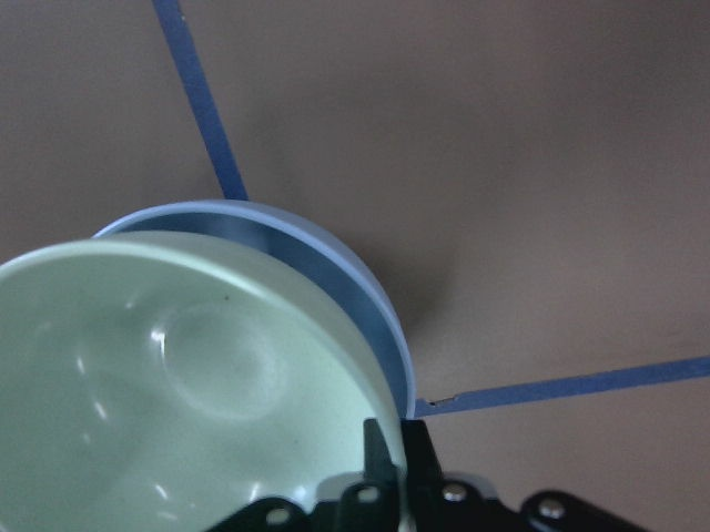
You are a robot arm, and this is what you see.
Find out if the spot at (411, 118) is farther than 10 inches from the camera No
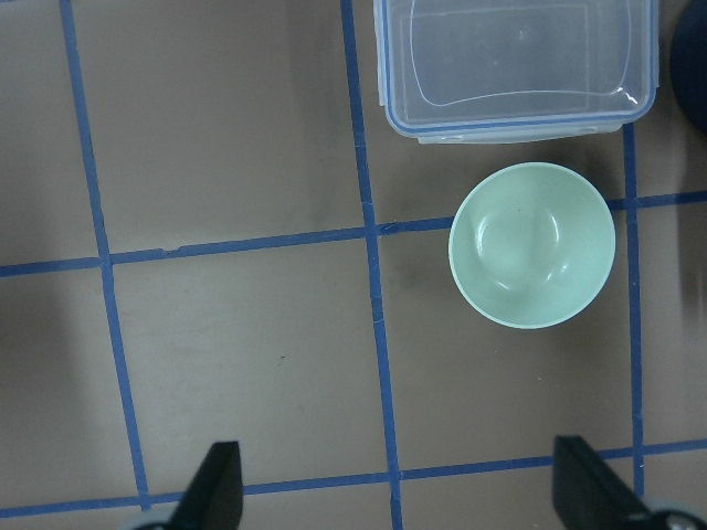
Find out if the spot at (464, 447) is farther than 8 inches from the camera Yes
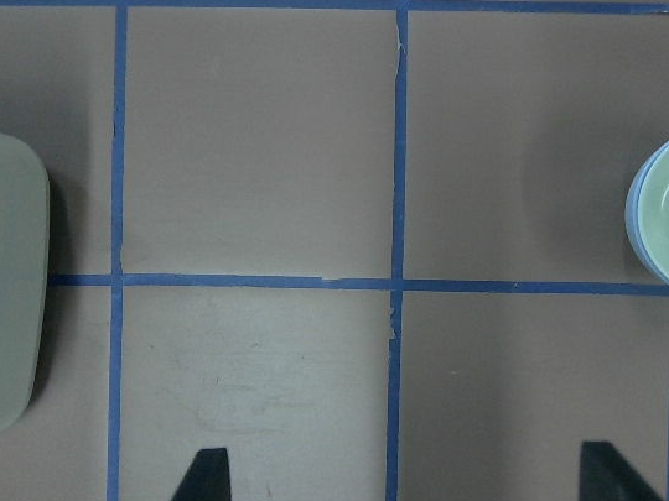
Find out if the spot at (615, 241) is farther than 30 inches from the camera No
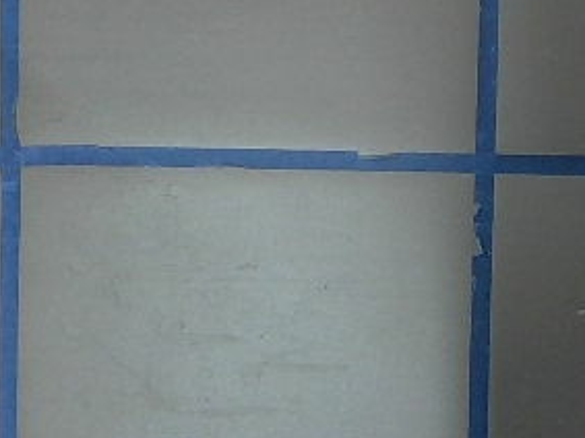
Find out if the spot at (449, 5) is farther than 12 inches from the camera Yes
